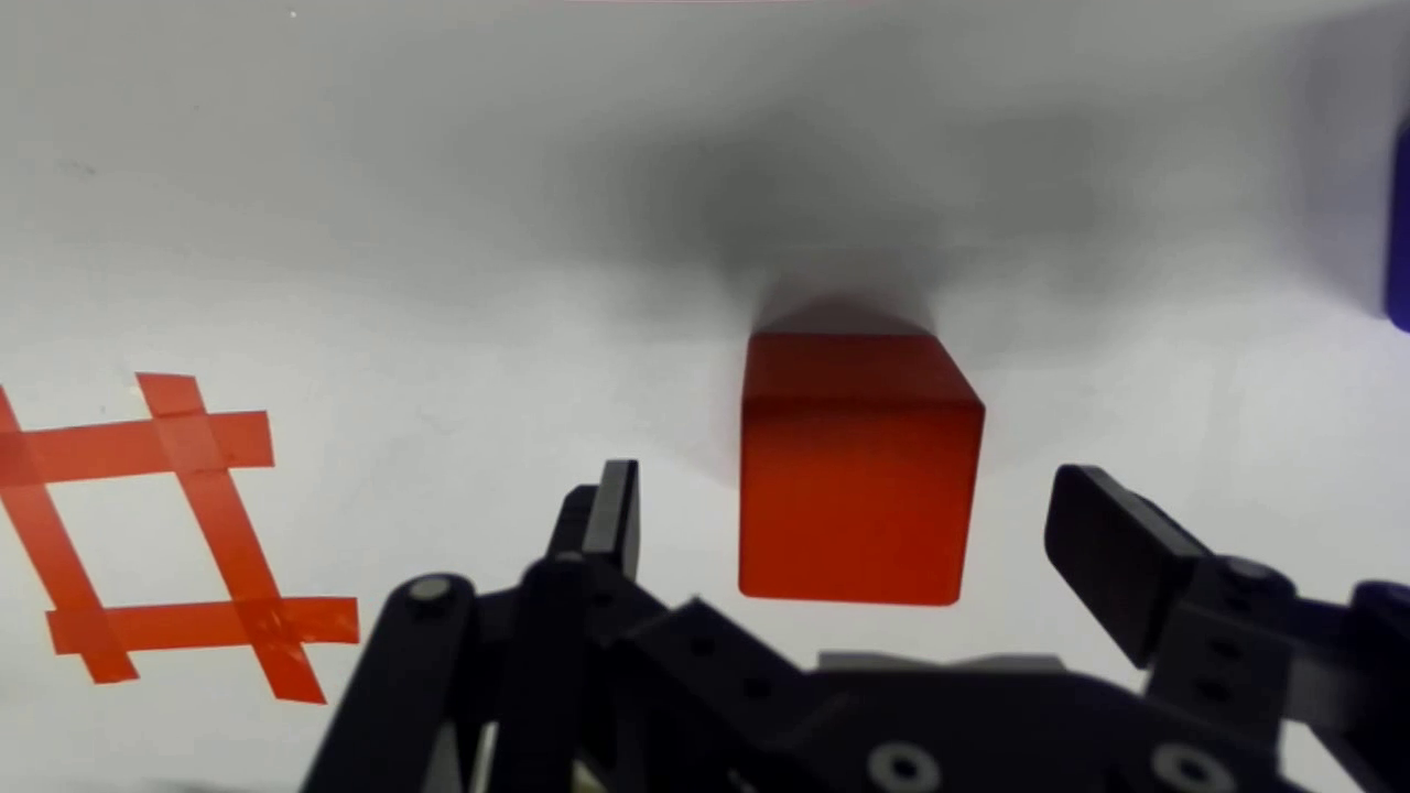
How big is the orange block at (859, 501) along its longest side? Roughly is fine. About 8cm.
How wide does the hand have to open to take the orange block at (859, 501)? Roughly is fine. About 5cm.
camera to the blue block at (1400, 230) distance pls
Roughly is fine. About 18cm.
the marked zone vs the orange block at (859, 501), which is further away The marked zone.
